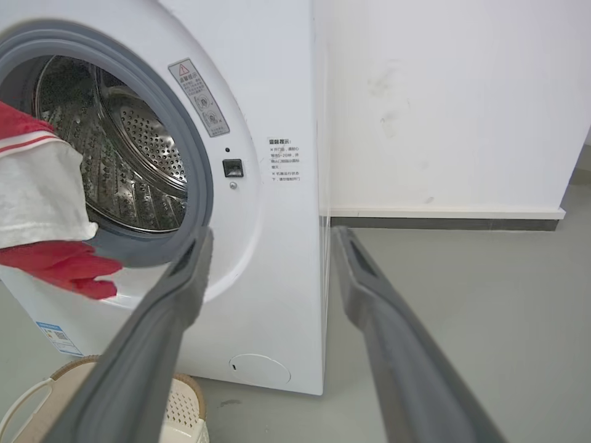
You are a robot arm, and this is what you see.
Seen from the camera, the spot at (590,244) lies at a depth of 89.9 cm.
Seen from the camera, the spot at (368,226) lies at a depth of 105.9 cm.
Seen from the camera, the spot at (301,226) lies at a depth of 36.0 cm.
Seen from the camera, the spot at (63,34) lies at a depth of 28.4 cm.
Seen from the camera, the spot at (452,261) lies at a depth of 89.6 cm.
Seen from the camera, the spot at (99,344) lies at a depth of 59.4 cm.
